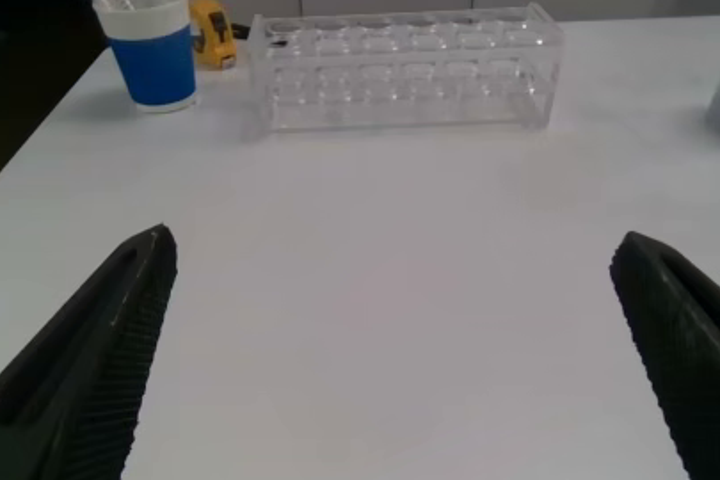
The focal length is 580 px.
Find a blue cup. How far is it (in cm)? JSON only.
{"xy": [146, 31], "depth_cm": 46.2}
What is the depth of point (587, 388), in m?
0.272
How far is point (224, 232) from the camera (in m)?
0.377
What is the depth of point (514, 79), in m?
0.452
